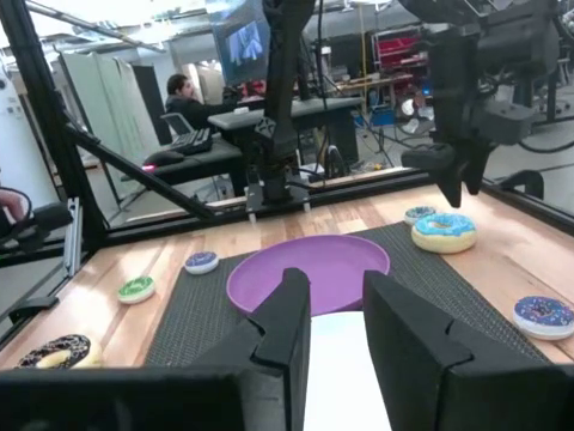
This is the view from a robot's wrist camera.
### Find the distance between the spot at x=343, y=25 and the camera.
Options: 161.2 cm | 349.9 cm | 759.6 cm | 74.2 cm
349.9 cm

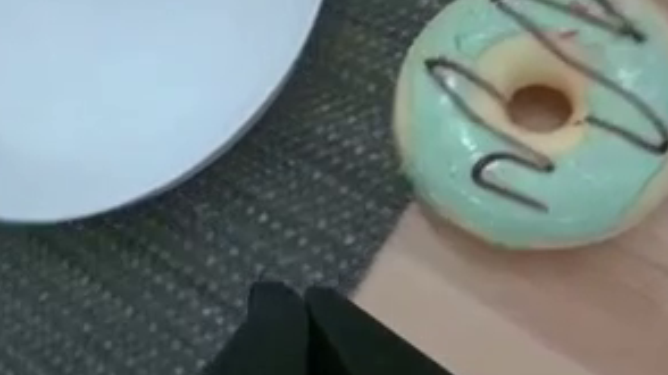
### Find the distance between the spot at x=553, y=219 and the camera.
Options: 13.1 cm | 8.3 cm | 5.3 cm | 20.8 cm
20.8 cm

